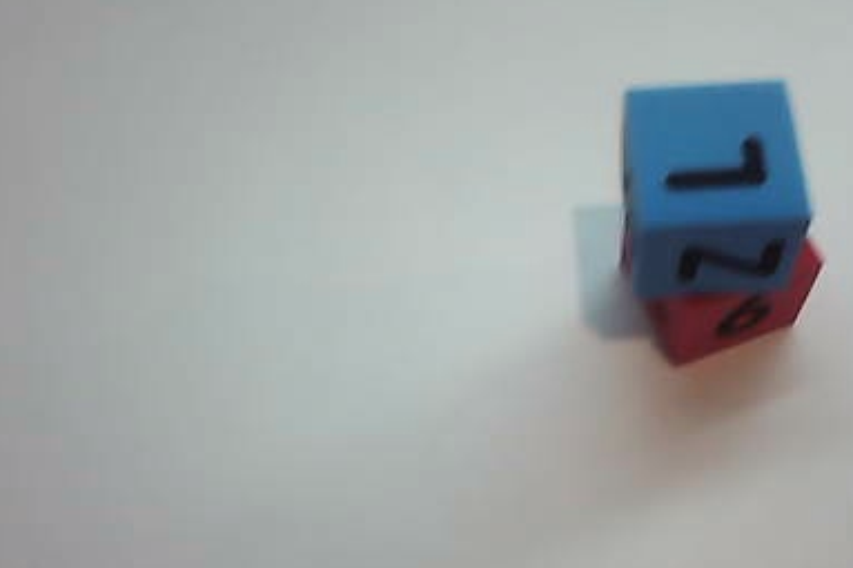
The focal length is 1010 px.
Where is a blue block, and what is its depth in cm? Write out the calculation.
Pixel: (716, 190)
Opposite edges: (711, 86), (722, 290)
Apparent size = √((722 − 711)² + (290 − 86)²) = 204 px
Actual size ≈ 6.5 cm
Distance from the camera = focal length × actual size ÷ apparent size = 1010 × 6.5 ÷ 204 = 32.2 cm
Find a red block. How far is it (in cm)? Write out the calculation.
Pixel: (707, 324)
Opposite edges: (660, 336), (816, 276)
Apparent size = √((816 − 660)² + (336 − 276)²) = 167 px
Actual size ≈ 5.9 cm
Distance from the camera = focal length × actual size ÷ apparent size = 1010 × 5.9 ÷ 167 = 35.7 cm
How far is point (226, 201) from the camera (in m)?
0.415
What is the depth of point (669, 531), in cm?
35.0
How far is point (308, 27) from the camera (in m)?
0.456
